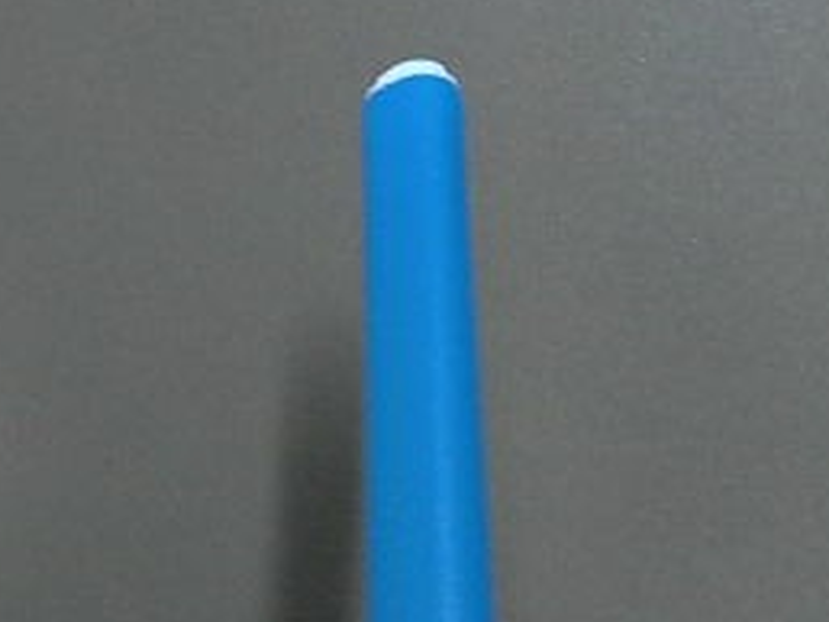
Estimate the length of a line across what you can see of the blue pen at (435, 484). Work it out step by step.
True size ≈ 1.4 cm
Opposite edges: (370, 485), (486, 484)
Size in the image = √((486 − 370)² + (485 − 484)²) = 116 px
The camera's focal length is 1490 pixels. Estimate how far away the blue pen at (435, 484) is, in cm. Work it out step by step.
Distance from the camera = focal length × true size / size in the image = 1490 × 1.4 / 116 = 18.0 cm
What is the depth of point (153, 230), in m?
0.302
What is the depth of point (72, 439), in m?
0.294
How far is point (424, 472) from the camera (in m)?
0.180
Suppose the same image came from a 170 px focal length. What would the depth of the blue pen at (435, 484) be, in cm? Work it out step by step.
Distance from the camera = focal length × true size / size in the image = 170 × 1.4 / 116 = 2.1 cm
